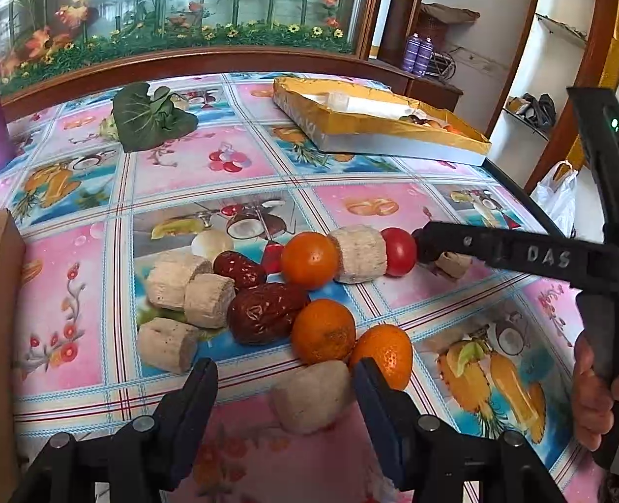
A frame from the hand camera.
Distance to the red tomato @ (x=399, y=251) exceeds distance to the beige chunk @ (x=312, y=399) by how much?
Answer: around 7.4 cm
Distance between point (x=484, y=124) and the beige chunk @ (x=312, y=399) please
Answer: around 169.8 cm
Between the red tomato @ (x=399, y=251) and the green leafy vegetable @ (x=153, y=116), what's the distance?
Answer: around 28.1 cm
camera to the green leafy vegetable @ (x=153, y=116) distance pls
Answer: around 27.1 cm
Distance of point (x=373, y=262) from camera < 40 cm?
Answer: yes
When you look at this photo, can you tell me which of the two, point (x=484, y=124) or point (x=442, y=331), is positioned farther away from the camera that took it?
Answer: point (x=484, y=124)
